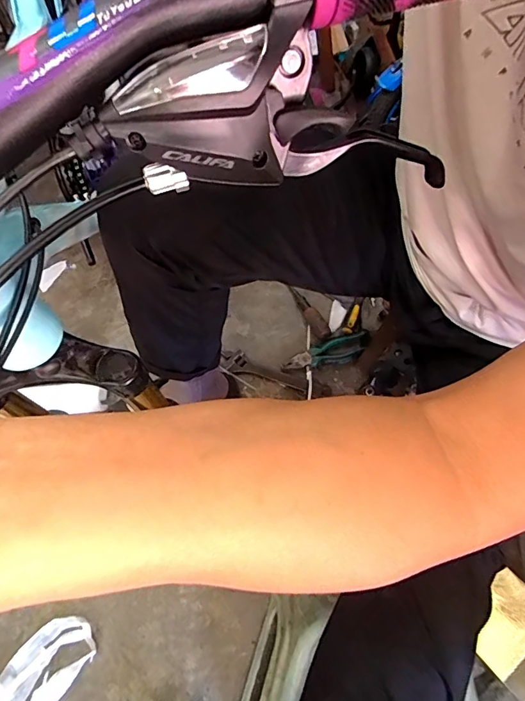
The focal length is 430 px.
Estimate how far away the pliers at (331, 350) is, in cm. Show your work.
Edges: (283, 368), (369, 333)
Real size across the view ≈ 19.0 cm
Size in the image = √((369 − 283)² + (368 − 333)²) = 93 px
Depth = focal length × real size / size in the image = 430 × 19.0 / 93 = 87.8 cm
